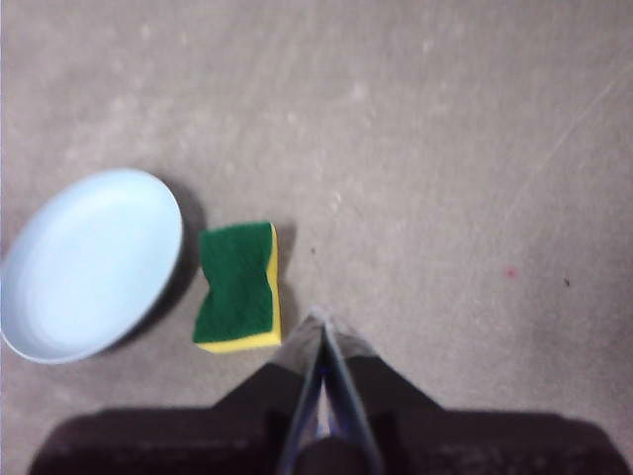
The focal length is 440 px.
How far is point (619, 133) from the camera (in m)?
0.36
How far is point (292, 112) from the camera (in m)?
0.48
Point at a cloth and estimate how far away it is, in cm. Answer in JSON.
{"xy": [235, 287], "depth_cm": 35.6}
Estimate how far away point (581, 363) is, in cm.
29.3
